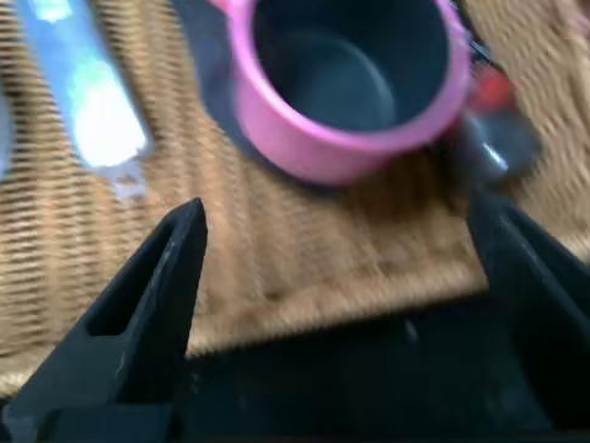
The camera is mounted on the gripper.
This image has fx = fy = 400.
The estimated depth of the surface at column 433, row 270 from the camera is 154 mm.
Between the surface at column 4, row 393 and the surface at column 446, row 323, the nearer to the camera turns out to be the surface at column 4, row 393.
Straight-line distance, the surface at column 4, row 393 to the surface at column 36, row 97: 149 mm.
The camera sees the surface at column 411, row 236 at a depth of 215 mm.
In camera coordinates, the surface at column 464, row 183 has a depth of 188 mm.
Going straight from the surface at column 464, row 183 to the surface at column 411, row 236 covers 42 mm.
